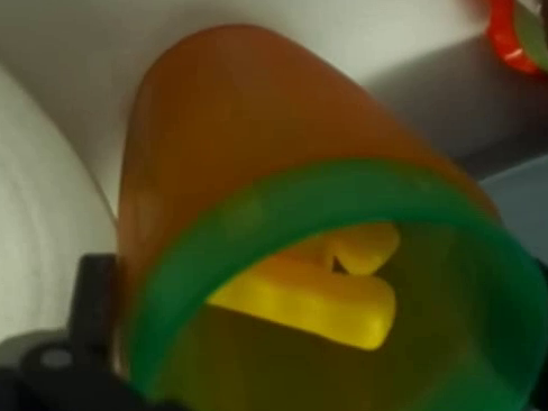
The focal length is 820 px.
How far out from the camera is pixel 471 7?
218 millimetres

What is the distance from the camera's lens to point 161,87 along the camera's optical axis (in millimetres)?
187

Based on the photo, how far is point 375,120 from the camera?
0.496ft

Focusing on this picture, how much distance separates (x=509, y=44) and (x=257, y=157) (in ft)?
0.32

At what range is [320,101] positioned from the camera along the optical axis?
0.16 metres

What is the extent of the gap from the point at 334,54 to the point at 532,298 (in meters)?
0.09

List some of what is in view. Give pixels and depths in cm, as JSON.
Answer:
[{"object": "green cup", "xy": [279, 139], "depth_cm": 14.1}]

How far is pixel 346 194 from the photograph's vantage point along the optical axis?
0.13 m

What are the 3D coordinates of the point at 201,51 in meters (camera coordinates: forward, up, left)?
(0.188, 0.036, 0.017)

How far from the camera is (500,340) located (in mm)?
160

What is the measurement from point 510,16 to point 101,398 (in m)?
0.14

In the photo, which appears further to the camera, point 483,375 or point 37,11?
point 37,11

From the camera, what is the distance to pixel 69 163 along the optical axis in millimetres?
185

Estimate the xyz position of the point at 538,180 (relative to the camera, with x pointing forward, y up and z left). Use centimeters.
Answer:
(25.2, 0.8, -7.5)

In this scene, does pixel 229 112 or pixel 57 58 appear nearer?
pixel 229 112

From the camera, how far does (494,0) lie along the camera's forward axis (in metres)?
0.20

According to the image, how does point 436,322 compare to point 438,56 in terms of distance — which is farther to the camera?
point 438,56

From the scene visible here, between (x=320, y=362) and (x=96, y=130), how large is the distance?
0.268ft
